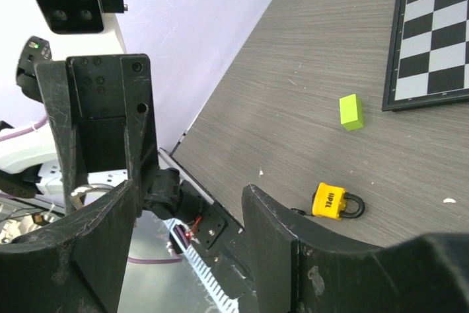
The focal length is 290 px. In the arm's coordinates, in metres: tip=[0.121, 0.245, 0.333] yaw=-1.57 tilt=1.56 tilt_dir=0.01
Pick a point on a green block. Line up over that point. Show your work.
Green block: at (349, 102)
Where the gripper would land: (399, 291)
Offset right in the picture ≈ 0.046 m, after correcting for the viewing angle (in raw pixels, the point is left of the landing spot)
Offset up in the picture ≈ 0.261 m
Picture right, in the arm's axes = (cos(yaw), sin(yaw)) = (cos(-1.57), sin(-1.57)) = (0.001, -1.000)
Picture up, in the arm's axes = (-sin(yaw), cos(yaw)) = (1.000, 0.001)
Move = offset right × picture right + offset up × picture up = 0.046 × (0.001, -1.000) + 0.261 × (1.000, 0.001) = (0.261, -0.046) m
Goal = tip + move = (0.121, 0.245) + (0.261, -0.046) = (0.382, 0.199) m
Distance to move = √(0.261² + (-0.046)²) = 0.265 m
Lined up before moving (within 0.02 m)? 0.265 ≥ 0.02, so no
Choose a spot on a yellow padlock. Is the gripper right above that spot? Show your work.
Yellow padlock: at (331, 196)
Where the gripper would land: (399, 291)
Offset right in the picture ≈ -0.027 m
Offset up in the picture ≈ 0.124 m
Picture right, in the arm's axes = (cos(yaw), sin(yaw)) = (cos(-1.57), sin(-1.57)) = (0.001, -1.000)
Picture up, in the arm's axes = (-sin(yaw), cos(yaw)) = (1.000, 0.001)
Move = offset right × picture right + offset up × picture up = -0.027 × (0.001, -1.000) + 0.124 × (1.000, 0.001) = (0.124, 0.027) m
Goal = tip + move = (0.121, 0.245) + (0.124, 0.027) = (0.245, 0.272) m
Distance to move = √(0.124² + 0.027²) = 0.127 m
Lined up (within 0.02 m)? 0.127 ≥ 0.02, so no
